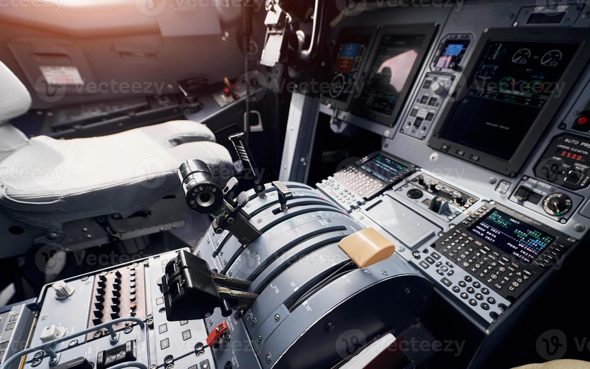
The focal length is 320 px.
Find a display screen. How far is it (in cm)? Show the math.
Position in the image: (507, 95)
Edges: (461, 144), (554, 43)
Size in pixels = √((554 − 461)² + (144 − 43)²) = 137 px
Real size ≈ 22.6 cm
Depth = focal length × real size ÷ size in pixels = 320 × 22.6 ÷ 137 = 52.8 cm
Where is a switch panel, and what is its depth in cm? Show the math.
Position in the image: (117, 296)
Edges: (86, 338), (142, 264)
Size in pixels = √((142 − 86)² + (338 − 264)²) = 93 px
Real size ≈ 12.6 cm
Depth = focal length × real size ÷ size in pixels = 320 × 12.6 ÷ 93 = 43.4 cm
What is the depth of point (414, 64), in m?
0.66
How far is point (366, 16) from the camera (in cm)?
79.3
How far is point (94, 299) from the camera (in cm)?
43.5
